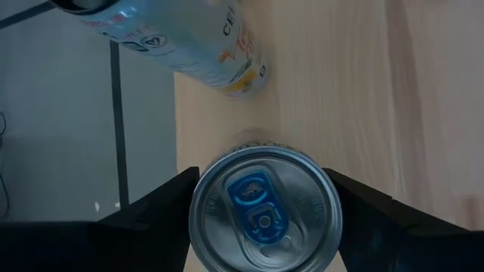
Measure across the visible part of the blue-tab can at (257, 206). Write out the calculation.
Actual size ≈ 5.0 cm
Opposite edges: (191, 206), (339, 206)
Apparent size = 339 - 191 = 148 px
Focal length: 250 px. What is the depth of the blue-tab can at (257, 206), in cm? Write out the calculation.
Distance = focal length × actual size / apparent size = 250 × 5.0 / 148 = 8.4 cm
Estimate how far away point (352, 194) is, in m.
0.080
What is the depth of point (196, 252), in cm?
8.4
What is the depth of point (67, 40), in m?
1.723
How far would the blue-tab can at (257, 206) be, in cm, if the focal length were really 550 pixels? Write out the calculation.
Distance = focal length × actual size / apparent size = 550 × 5.0 / 148 = 18.6 cm
